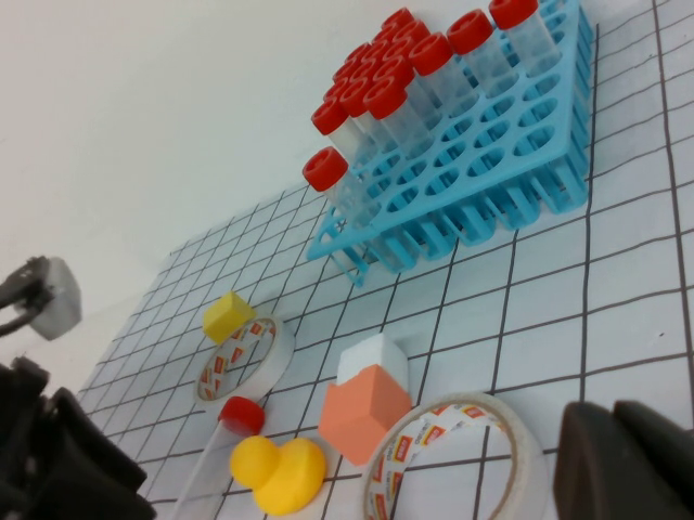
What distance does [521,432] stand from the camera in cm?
28.8

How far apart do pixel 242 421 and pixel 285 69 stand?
15.67 inches

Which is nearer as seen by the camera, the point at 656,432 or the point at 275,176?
the point at 656,432

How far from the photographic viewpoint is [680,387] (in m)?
0.275

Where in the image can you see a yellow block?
[228,315]

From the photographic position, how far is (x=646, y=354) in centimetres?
29.6

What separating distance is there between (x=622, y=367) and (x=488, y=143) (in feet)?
0.602

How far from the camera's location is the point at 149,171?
0.843 meters

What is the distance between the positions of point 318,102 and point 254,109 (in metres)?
0.078

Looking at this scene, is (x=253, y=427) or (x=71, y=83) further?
(x=71, y=83)

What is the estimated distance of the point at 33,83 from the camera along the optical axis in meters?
0.790

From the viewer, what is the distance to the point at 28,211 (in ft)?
3.134

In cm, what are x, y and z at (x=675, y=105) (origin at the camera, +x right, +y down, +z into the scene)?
(20.4, -9.9, 40.1)

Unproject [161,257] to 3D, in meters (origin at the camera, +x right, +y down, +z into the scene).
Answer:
(-0.258, -0.017, 0.953)

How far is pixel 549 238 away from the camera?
1.284ft

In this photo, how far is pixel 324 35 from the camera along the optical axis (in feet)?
2.143

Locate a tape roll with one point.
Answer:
(457, 456)

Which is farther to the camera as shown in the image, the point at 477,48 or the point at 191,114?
the point at 191,114

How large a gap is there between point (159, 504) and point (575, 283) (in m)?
0.328
